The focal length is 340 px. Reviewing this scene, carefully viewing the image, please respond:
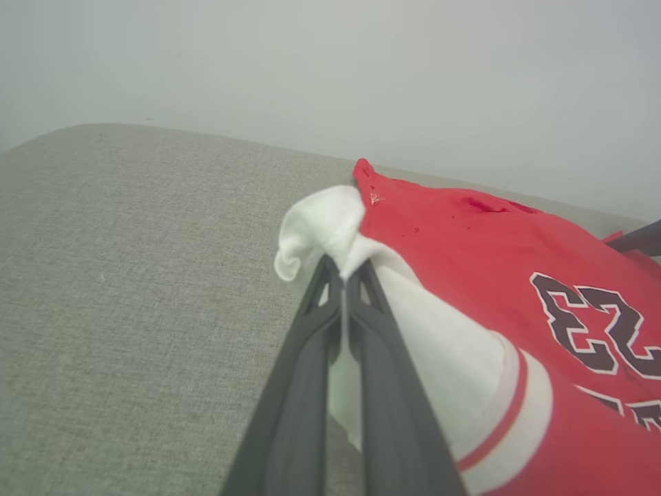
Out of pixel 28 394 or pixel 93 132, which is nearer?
pixel 28 394

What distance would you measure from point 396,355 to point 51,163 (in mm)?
374

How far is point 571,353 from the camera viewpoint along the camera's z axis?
8.09 inches

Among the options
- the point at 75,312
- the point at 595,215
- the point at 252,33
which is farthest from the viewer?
the point at 252,33

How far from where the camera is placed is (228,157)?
0.361 metres

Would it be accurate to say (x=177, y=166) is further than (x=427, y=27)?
No

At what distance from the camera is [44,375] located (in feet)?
0.537

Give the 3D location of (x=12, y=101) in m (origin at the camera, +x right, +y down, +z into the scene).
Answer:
(-0.547, -0.251, 0.574)

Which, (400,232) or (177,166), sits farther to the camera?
(177,166)

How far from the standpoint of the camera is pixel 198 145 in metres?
0.379

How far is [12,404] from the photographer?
0.153 meters

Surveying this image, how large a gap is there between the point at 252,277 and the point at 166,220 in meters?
0.088

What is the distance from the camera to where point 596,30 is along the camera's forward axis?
42.4cm

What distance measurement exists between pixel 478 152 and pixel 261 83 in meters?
0.373

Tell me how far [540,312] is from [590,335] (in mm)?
37

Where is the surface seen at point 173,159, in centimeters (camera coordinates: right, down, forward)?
(-15.6, -8.9, 34.1)

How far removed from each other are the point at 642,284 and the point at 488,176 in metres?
0.348

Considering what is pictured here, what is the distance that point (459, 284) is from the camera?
236mm

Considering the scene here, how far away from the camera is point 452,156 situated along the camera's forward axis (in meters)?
0.562

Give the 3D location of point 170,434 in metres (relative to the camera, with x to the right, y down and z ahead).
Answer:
(-0.071, 0.082, 0.153)

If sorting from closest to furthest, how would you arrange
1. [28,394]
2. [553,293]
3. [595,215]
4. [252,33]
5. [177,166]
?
1. [28,394]
2. [553,293]
3. [177,166]
4. [595,215]
5. [252,33]

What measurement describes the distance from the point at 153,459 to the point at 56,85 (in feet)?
2.152

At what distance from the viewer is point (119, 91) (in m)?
0.549
